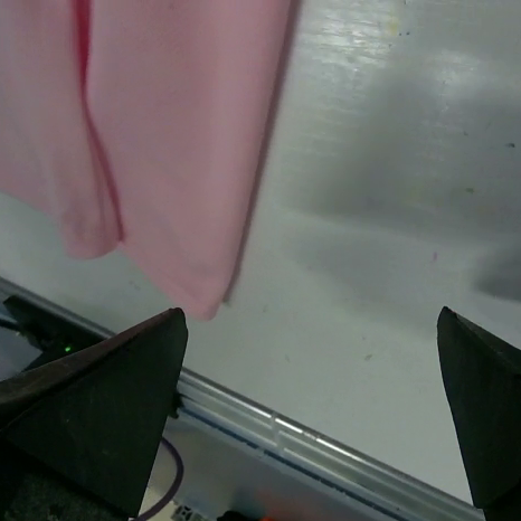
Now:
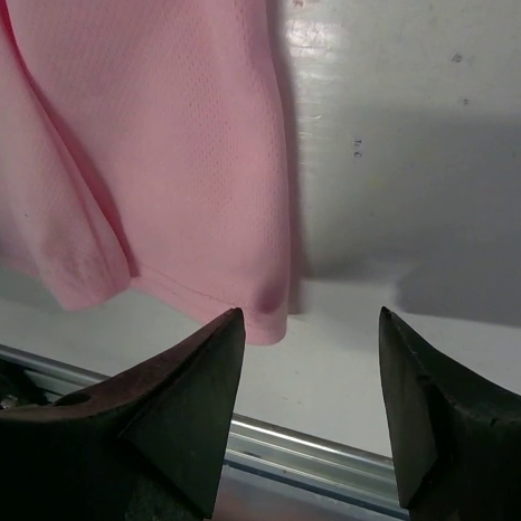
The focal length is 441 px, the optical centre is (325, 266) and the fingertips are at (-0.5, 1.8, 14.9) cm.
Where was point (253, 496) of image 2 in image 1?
[335, 512]
